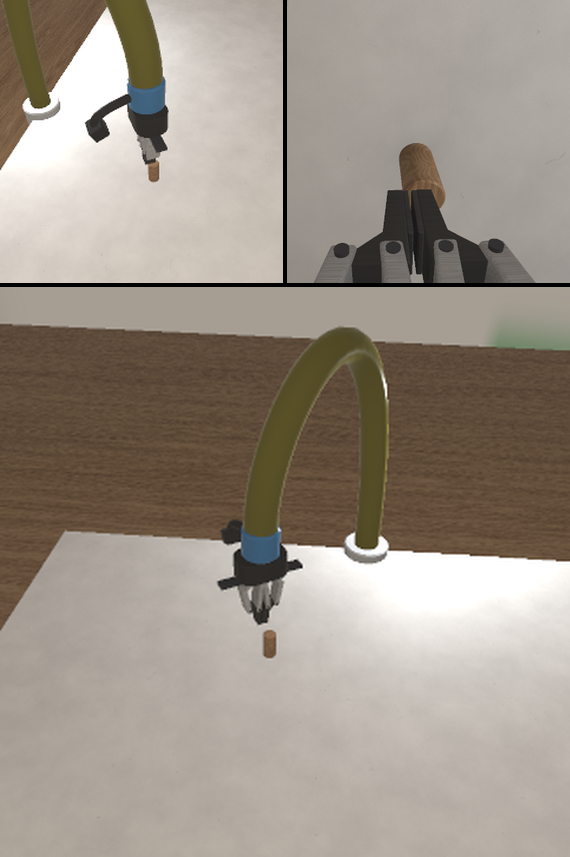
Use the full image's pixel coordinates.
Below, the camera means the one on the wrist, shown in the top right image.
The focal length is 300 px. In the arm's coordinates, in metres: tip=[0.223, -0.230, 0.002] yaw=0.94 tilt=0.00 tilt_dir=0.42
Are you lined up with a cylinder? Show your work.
Cylinder: pixel (420, 171)
Where the gripper would land: (399, 140)
Gap right in the picture ≈ 0.009 m
Gap up in the picture ≈ -0.002 m
Picture right, in the arm's axes = (cos(yaw), sin(yaw)) = (cos(0.94), sin(0.94)) = (0.590, 0.808)
Picture up, in the arm's axes = (-sin(yaw), cos(yaw)) = (-0.808, 0.590)
Move = gap right × picture right + gap up × picture up = 0.009 × (0.590, 0.808) + (-0.002) × (-0.808, 0.590) = (0.007, 0.006) m
New position = tip + move = (0.223, -0.230) + (0.007, 0.006) = (0.230, -0.224) m
Distance to move = √(0.007² + 0.006²) = 0.009 m
Lined up (within 0.02 m)? 0.009 < 0.02, so yes
